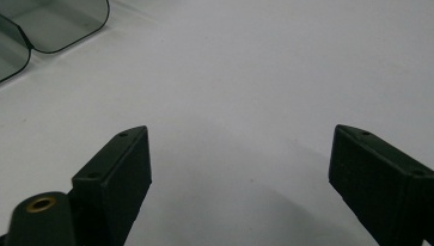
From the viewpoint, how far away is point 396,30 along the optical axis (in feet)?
0.695

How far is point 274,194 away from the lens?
4.67 inches

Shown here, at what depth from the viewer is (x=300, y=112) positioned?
0.150m

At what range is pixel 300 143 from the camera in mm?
137

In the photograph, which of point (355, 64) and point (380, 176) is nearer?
point (380, 176)

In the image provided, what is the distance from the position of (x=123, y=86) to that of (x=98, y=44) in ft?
0.157

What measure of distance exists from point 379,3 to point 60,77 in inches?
10.79

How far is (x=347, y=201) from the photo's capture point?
0.086 metres

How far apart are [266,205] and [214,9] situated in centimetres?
16.8

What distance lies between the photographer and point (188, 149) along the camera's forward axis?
13.1 centimetres

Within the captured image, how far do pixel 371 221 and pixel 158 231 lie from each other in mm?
77

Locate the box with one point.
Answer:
[29,20]

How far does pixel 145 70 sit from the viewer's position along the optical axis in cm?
16.6

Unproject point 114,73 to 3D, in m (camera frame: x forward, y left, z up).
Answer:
(0.163, 0.065, 0.031)

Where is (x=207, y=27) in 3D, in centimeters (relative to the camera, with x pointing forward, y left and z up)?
(20.0, 0.7, 7.3)

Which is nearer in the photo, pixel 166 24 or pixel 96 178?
pixel 96 178

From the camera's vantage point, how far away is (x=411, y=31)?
0.696 ft

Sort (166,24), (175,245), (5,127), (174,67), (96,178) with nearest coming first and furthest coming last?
(96,178) < (175,245) < (5,127) < (174,67) < (166,24)
